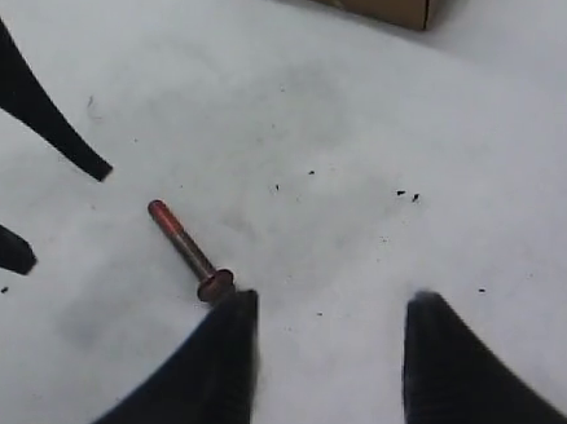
How far apart are the spot at 149,332 and the spot at 168,148 in real space, point to point? Roughly is fine.
0.11 meters.

Depth reading at the spot at 500,29? Roughly is fine.
0.40 meters.

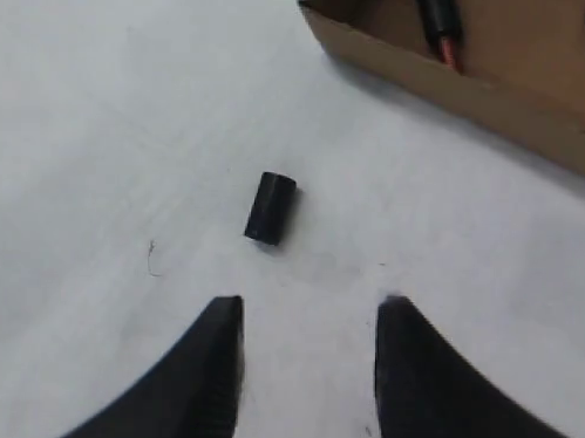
How far apart are the spot at 368,342 and the spot at 318,306 in real space, point to point? Roughly is fine.
0.03 meters.

Depth reading at the spot at 230,342? Roughly is fine.
0.11 meters.

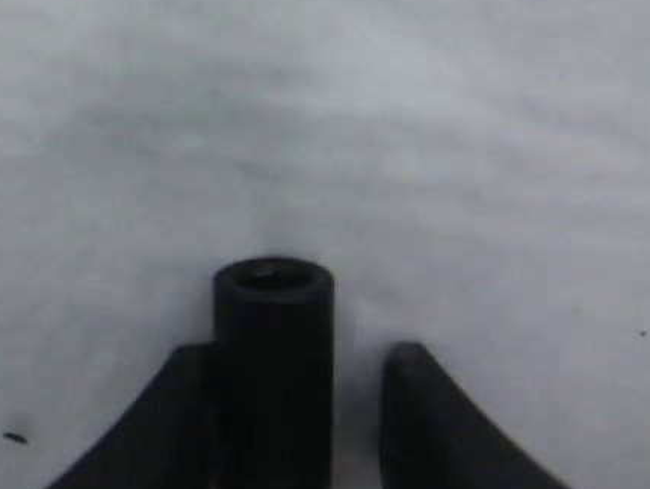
How far apart are the spot at 139,276 and the spot at 591,233 in real space, point to point? Roughly is fine.
0.07 meters.

Depth reading at the spot at 34,377? Roughly is fine.
0.12 meters.

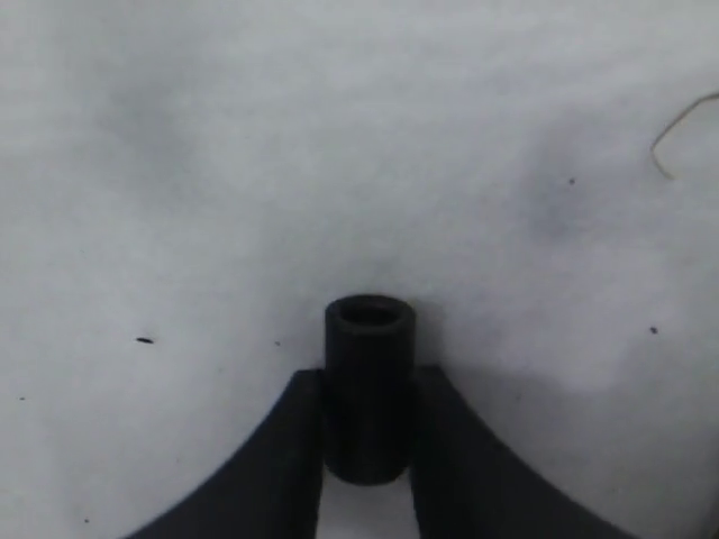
How far apart are the spot at 176,116 and the spot at 255,108 in real space, point to point? Roughly is fine.
0.02 meters.

Depth reading at the spot at 625,386? Roughly is fine.
0.11 meters.

